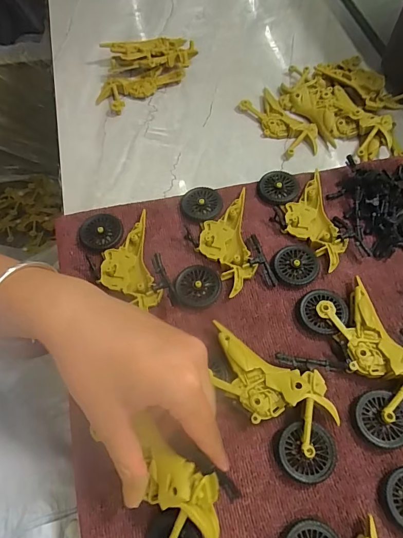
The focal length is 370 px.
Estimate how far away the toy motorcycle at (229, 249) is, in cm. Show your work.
Edge pixels: (200, 225), (243, 287)
True size ~ 6.5 cm
Size in pixels = sqrt((243 - 200)**2 + (287 - 225)**2) = 75 px
Distance = focal length * true size / size in pixels = 370 * 6.5 / 75 = 32.1 cm
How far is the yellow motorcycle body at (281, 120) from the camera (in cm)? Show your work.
Edge pixels: (262, 95), (316, 152)
True size ~ 8.5 cm
Size in pixels = sqrt((316 - 262)**2 + (152 - 95)**2) = 79 px
Distance = focal length * true size / size in pixels = 370 * 8.5 / 79 = 39.8 cm
